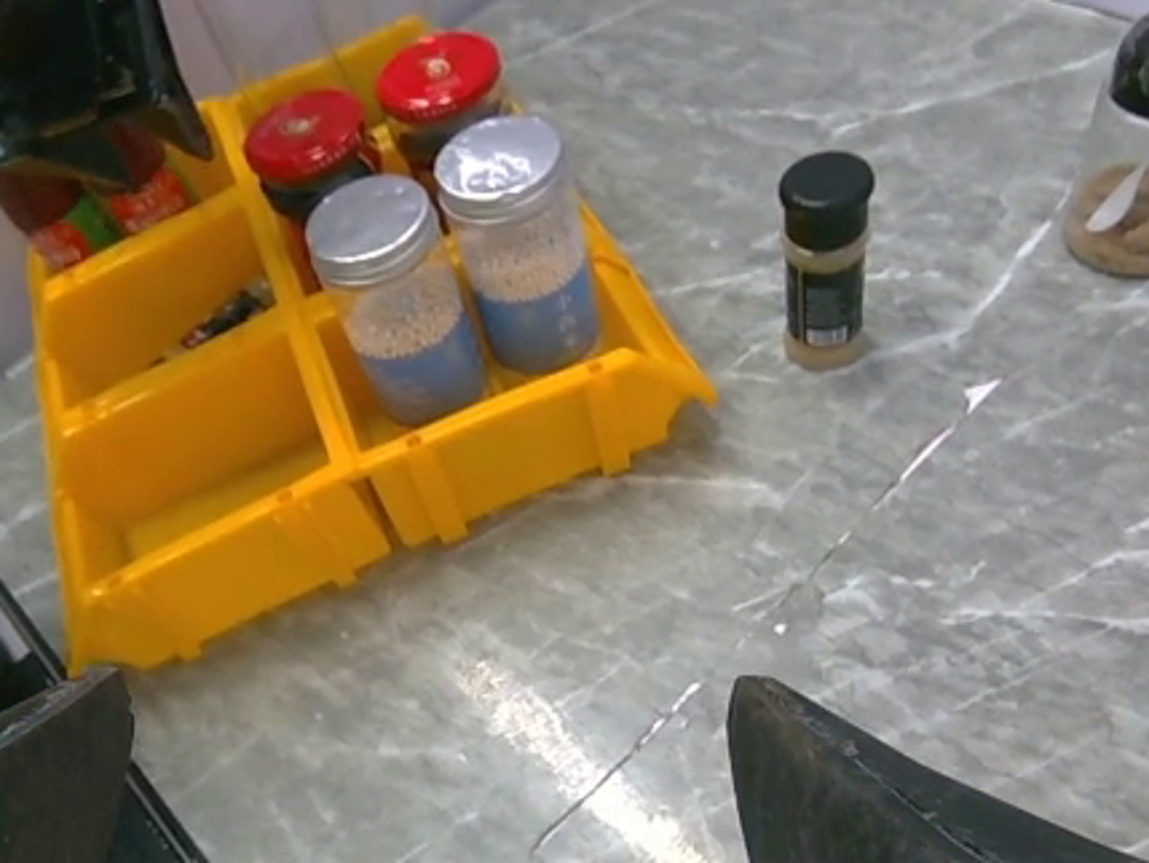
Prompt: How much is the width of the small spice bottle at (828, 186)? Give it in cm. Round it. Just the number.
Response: 3

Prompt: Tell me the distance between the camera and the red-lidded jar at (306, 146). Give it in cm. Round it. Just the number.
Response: 53

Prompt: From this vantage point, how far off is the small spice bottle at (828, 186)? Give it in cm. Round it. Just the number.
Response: 46

